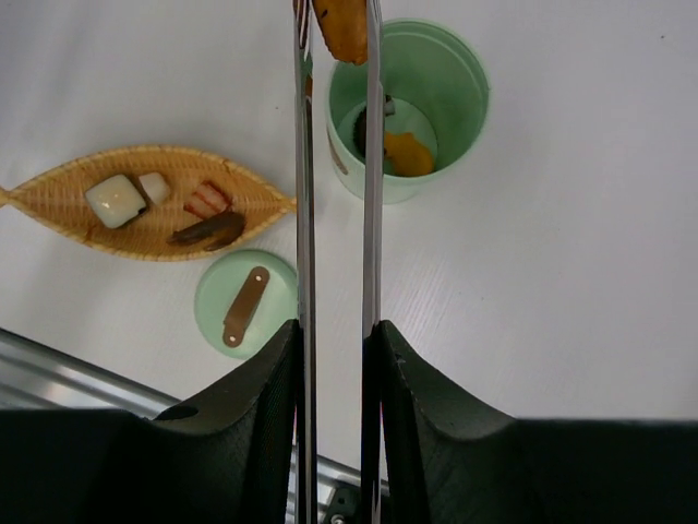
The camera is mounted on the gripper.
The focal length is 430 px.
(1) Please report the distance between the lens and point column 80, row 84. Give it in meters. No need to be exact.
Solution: Depth: 0.41 m.
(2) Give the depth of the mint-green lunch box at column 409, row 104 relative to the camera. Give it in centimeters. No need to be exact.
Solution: The depth is 41 cm.
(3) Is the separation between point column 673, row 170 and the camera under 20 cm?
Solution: no
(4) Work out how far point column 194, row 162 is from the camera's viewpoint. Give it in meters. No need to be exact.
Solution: I'd say 0.40 m.
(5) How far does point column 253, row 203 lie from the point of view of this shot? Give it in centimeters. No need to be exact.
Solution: 41 cm or so.
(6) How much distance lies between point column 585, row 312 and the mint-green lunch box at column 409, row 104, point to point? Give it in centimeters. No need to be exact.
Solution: The distance is about 28 cm.
